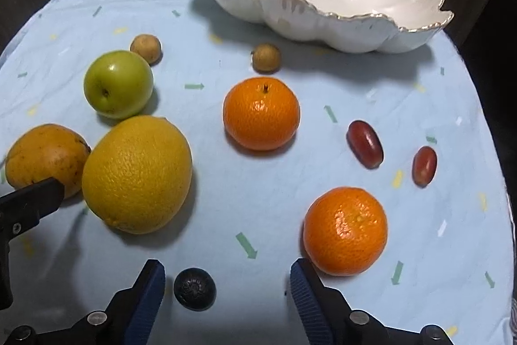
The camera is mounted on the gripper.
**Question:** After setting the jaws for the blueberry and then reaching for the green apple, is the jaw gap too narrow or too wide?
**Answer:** too narrow

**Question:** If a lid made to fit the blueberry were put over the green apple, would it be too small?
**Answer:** yes

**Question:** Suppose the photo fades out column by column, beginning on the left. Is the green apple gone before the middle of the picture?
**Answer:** yes

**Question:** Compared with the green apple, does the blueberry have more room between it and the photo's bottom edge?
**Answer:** no

